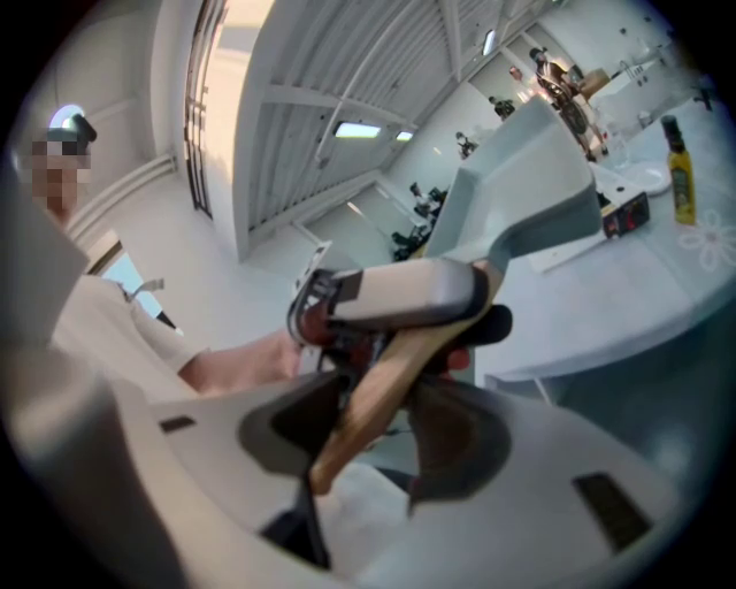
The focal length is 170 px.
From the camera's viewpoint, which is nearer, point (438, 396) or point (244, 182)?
point (438, 396)

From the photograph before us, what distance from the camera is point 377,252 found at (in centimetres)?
399.5

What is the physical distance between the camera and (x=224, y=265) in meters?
1.957

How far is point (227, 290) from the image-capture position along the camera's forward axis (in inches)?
74.44

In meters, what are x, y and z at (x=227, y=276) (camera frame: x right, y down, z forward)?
(-1.983, -0.166, 1.941)

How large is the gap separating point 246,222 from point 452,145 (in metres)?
5.512

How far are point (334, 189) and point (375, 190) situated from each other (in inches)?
76.37

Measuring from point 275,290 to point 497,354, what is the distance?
256.4cm

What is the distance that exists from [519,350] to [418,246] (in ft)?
13.299

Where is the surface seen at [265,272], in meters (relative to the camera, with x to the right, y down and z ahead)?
(-1.572, -0.246, 2.276)

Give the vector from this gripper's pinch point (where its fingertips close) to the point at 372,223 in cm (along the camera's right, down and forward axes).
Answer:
(-1.6, -174.0, 419.8)

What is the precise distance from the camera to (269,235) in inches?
98.15

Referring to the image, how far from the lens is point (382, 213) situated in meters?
4.732

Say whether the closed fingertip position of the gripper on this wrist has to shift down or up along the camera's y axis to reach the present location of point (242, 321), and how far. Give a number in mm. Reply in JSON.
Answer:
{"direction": "down", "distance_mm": 365}

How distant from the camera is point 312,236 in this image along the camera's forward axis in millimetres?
2897

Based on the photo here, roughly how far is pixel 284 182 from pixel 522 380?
2.988 m

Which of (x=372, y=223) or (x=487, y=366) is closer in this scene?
(x=487, y=366)

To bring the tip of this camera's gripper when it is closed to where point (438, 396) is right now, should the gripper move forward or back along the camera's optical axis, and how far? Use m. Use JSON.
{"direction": "back", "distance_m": 0.034}

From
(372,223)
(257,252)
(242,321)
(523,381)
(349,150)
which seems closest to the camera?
(523,381)

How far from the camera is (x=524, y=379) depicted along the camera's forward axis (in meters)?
0.301

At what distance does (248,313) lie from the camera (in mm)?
1967

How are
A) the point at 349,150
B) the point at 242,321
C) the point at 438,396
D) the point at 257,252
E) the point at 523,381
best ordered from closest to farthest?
1. the point at 438,396
2. the point at 523,381
3. the point at 242,321
4. the point at 257,252
5. the point at 349,150

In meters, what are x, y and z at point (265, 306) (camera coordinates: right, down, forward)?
(-1.463, 0.240, 2.118)

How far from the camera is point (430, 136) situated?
3.909m

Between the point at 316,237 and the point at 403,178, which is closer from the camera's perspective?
the point at 316,237

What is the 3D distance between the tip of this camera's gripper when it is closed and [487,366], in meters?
0.422

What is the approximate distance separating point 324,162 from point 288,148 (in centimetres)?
49.3
